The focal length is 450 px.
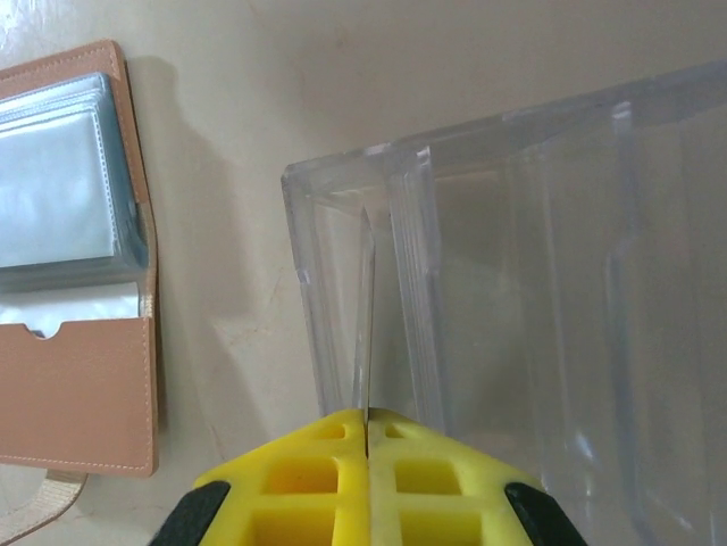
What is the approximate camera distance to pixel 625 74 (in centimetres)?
11.2

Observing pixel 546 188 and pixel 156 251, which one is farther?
pixel 156 251

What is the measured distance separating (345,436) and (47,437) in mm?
159

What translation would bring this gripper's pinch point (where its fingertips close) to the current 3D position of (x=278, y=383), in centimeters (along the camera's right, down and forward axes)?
(-3.0, 0.5, 6.3)

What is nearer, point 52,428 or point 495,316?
point 495,316

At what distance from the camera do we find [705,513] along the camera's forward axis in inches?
4.71

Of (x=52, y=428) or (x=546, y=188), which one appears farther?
(x=52, y=428)

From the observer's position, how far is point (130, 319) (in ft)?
0.536

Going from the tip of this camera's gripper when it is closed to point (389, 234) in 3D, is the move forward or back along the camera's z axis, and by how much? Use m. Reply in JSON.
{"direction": "forward", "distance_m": 0.041}

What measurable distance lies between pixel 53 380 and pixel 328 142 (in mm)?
142

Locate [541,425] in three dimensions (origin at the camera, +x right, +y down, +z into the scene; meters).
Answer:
(0.053, 0.045, 0.130)

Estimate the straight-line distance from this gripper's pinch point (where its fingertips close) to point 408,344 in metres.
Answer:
0.047

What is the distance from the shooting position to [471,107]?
12.5cm

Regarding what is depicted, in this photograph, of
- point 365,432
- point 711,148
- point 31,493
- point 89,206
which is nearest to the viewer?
point 365,432

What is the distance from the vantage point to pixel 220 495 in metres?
0.060

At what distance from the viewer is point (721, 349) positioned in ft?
0.373

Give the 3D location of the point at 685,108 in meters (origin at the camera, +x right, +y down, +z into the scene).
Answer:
(0.080, -0.041, 0.109)

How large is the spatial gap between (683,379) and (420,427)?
3.27 inches

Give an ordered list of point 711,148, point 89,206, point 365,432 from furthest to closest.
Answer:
point 89,206, point 711,148, point 365,432

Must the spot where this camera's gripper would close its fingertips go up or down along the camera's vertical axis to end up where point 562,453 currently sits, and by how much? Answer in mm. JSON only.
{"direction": "down", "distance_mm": 19}

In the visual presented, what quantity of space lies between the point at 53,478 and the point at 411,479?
7.18 inches

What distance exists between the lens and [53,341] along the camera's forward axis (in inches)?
6.84

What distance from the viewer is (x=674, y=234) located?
0.114 m

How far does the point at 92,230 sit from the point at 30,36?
0.277 feet

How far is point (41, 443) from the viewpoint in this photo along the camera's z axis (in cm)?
17.6

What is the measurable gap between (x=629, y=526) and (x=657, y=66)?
125 mm

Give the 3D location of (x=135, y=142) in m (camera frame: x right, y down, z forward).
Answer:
(-0.083, -0.048, 0.162)
